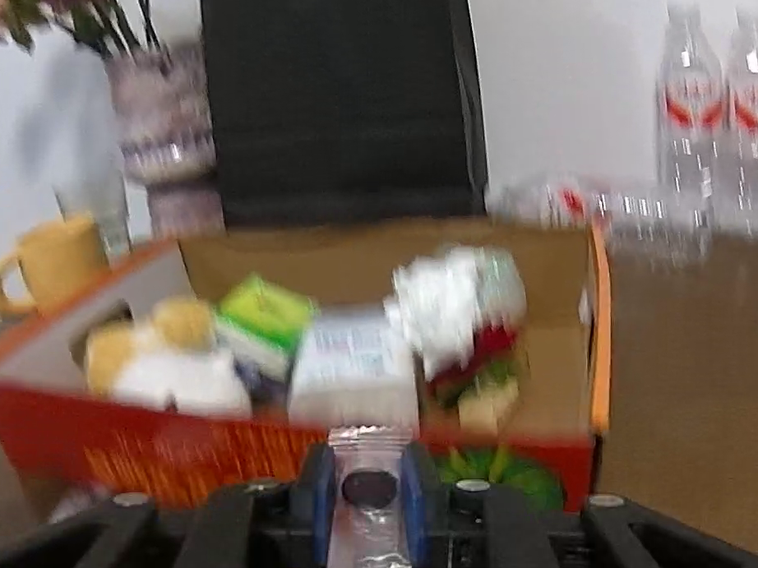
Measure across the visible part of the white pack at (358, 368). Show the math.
Physical span ≈ 6.5 cm
Endpoints: (293, 362), (415, 375)
Span in pixels = √((415 − 293)² + (375 − 362)²) = 123 px
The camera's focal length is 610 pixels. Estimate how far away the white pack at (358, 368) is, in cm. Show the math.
Depth = focal length × physical span ÷ span in pixels = 610 × 6.5 ÷ 123 = 32.2 cm
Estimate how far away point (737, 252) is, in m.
0.49
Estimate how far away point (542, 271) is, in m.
0.40
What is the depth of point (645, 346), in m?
0.37
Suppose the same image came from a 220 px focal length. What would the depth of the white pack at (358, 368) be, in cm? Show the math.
Depth = focal length × physical span ÷ span in pixels = 220 × 6.5 ÷ 123 = 11.6 cm
